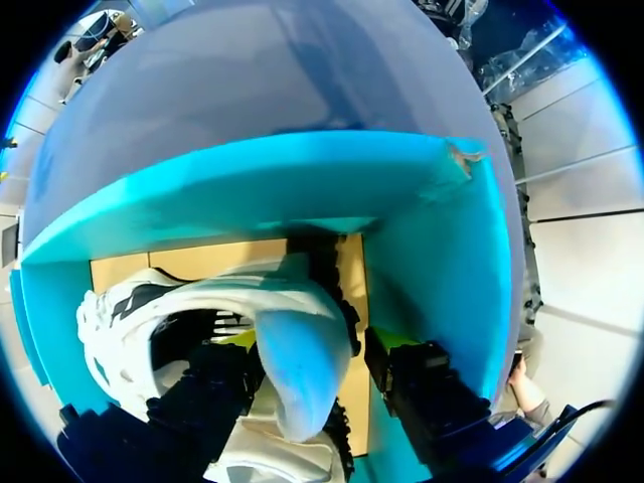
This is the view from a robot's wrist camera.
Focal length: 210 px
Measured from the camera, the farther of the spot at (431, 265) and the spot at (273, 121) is the spot at (273, 121).
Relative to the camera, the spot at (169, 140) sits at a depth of 17.5 centimeters.
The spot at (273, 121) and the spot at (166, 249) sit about 15.7 centimeters from each other.
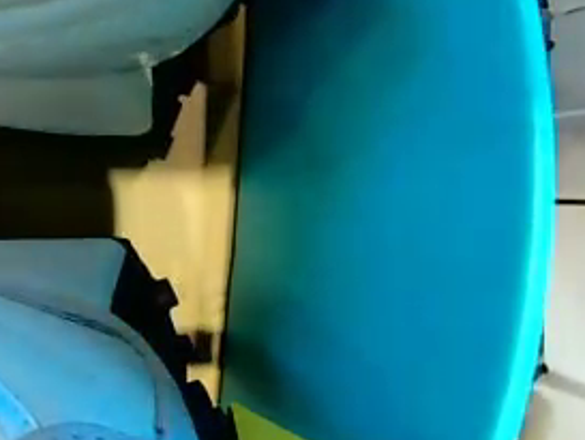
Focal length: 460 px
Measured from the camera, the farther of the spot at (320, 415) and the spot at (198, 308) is the spot at (198, 308).
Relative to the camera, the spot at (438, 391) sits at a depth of 8.6 centimeters.
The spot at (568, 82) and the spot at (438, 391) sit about 180.6 centimeters from each other.
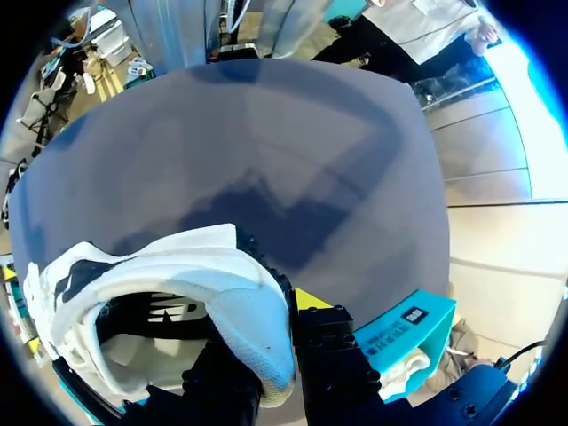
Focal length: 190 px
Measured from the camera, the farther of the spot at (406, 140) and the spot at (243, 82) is the spot at (406, 140).
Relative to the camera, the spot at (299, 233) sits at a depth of 31.7 centimeters.
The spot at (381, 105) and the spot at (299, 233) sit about 40.4 centimeters from each other.
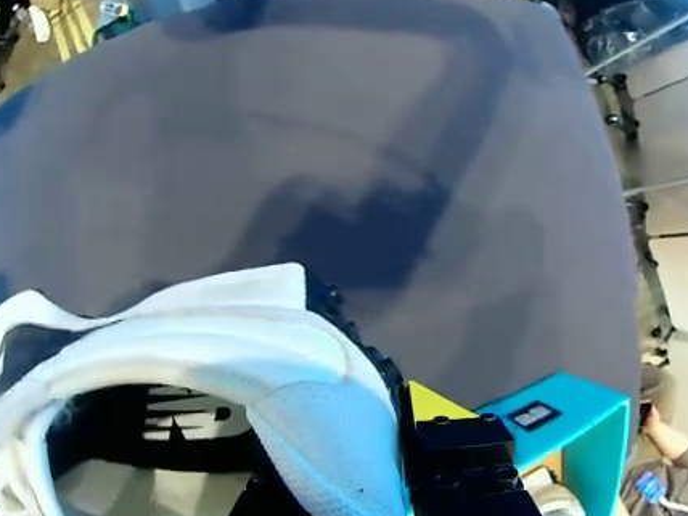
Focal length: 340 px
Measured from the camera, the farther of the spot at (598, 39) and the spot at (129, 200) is the spot at (598, 39).
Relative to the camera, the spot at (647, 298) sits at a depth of 136.5 centimeters.
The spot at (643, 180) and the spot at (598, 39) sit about 85.5 centimeters from each other.
